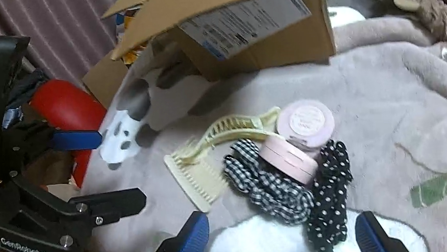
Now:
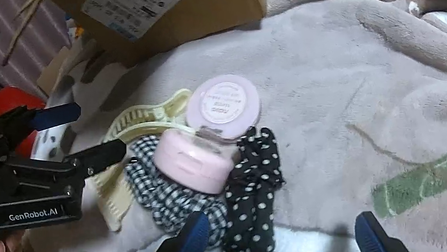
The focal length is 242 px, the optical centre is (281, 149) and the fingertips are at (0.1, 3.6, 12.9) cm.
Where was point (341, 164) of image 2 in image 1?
[390, 170]
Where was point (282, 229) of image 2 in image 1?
[350, 211]
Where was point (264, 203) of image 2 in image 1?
[342, 191]
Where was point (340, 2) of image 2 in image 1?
[390, 48]
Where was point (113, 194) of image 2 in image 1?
[203, 183]
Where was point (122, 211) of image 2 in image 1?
[213, 197]
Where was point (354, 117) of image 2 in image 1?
[399, 138]
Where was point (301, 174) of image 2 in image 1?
[363, 175]
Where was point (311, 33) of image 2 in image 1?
[368, 72]
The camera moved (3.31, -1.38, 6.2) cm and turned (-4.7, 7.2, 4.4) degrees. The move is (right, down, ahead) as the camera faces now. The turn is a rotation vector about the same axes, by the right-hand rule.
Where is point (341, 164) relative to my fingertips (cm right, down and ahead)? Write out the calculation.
Match in image 1: (390, 170)
Lens distortion: small
With the camera's turn undone = (390, 170) rotated by (4.7, -7.2, -4.4) degrees = (355, 143)
Disparity in y = 143 - 164 = -21 px
Pixels from centre = 143 - 149 = -6 px
Depth = (focal length * move down - pixels from centre * move ahead) / disparity = (242 * (-1.38) - (-6) * 6.2) / (-21) = (-333.96 - (-37.2)) / (-21) = -296.76 / (-21) = 14.1 cm
Right of the camera = (x - centre x) * depth / focal length = (341 - 281) * 14.1 / 242 = 3.5 cm
Down from the camera = (y - centre y) * depth / focal length = (164 - 149) * 14.1 / 242 = 0.9 cm
Offset = (right, down, depth) - fingertips = (3.5, 0.9, 14.1) - (0.1, 3.6, 12.9) = (3.4, -2.7, 1.2) cm
Between the fingers? no
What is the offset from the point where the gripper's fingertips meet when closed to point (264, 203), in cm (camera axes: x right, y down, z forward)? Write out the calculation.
Match in image 1: (342, 191)
Lens distortion: small
With the camera's turn undone = (342, 191) rotated by (4.7, -7.2, -4.4) degrees = (312, 167)
Disparity in x = 312 - 264 = 48 px
Pixels from centre = 312 - 281 = 31 px
Depth = (focal length * move right - pixels from centre * move ahead) / disparity = (242 * 3.31 - 31 * 6.2) / 48 = (801.02 - 192.2) / 48 = 608.82 / 48 = 12.7 cm
Right of the camera = (x - centre x) * depth / focal length = (264 - 281) * 12.7 / 242 = -0.9 cm
Down from the camera = (y - centre y) * depth / focal length = (203 - 149) * 12.7 / 242 = 2.8 cm
Offset = (right, down, depth) - fingertips = (-0.9, 2.8, 12.7) - (0.1, 3.6, 12.9) = (-1.0, -0.8, -0.2) cm
Between the fingers? yes
